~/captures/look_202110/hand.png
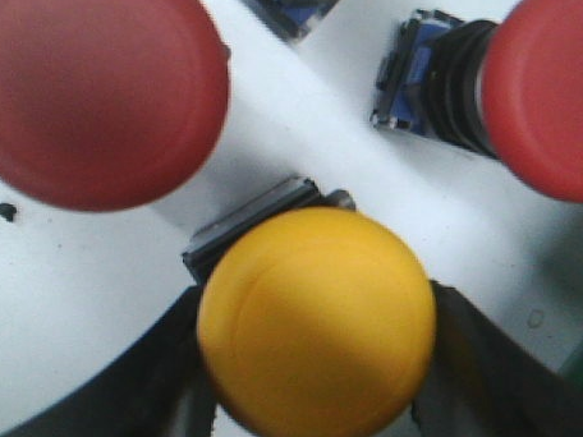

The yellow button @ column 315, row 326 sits 9.9 centimetres from the camera.
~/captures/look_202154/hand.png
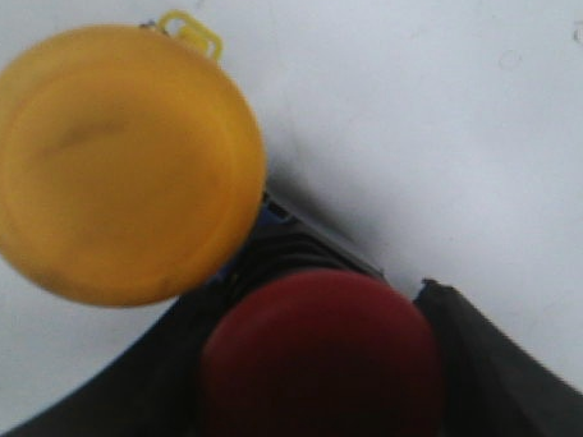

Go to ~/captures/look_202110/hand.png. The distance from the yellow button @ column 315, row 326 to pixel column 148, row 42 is 4.9 centimetres.
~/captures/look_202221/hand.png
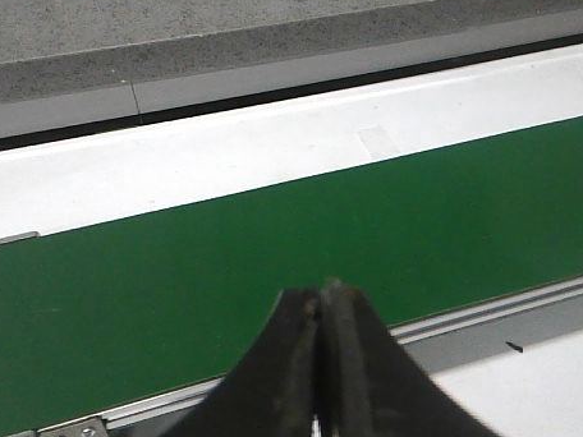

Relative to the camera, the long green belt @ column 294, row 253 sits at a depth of 43.7 centimetres.
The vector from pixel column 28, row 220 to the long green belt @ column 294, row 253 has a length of 26.6 centimetres.
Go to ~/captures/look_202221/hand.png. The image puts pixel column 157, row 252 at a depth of 44.4 centimetres.
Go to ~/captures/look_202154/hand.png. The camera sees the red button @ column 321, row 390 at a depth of 9.6 centimetres.
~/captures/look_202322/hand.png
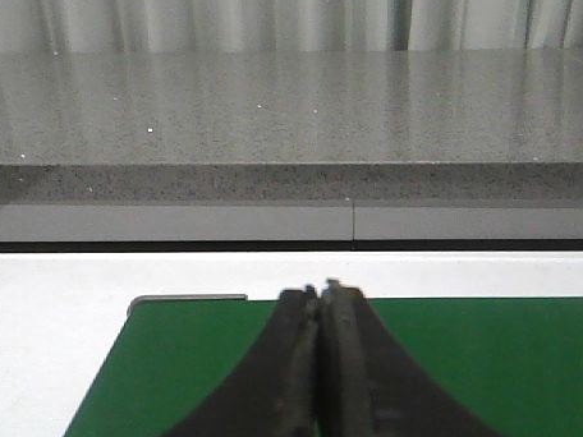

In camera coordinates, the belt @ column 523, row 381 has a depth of 34.2 centimetres.
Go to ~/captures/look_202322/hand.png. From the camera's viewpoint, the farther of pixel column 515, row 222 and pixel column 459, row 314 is pixel column 515, row 222.
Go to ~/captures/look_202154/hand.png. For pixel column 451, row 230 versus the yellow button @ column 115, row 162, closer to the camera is the yellow button @ column 115, row 162.
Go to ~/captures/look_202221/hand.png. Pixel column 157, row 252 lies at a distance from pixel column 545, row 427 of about 28.4 centimetres.
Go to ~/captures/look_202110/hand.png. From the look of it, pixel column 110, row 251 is 16.8 centimetres from the camera.
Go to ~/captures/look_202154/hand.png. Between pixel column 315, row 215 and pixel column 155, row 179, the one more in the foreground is pixel column 155, row 179.
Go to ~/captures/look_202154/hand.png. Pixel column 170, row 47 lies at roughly 8.1 centimetres from the camera.
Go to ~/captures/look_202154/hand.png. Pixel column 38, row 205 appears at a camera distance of 8.2 centimetres.
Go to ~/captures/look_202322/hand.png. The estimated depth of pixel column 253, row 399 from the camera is 8.0 centimetres.
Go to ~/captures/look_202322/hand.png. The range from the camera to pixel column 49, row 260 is 64.4 centimetres.
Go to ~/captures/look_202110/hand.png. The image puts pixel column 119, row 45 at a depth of 8.9 centimetres.
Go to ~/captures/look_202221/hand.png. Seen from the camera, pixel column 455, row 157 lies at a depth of 49.5 centimetres.
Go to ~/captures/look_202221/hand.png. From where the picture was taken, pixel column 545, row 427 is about 41.4 centimetres away.
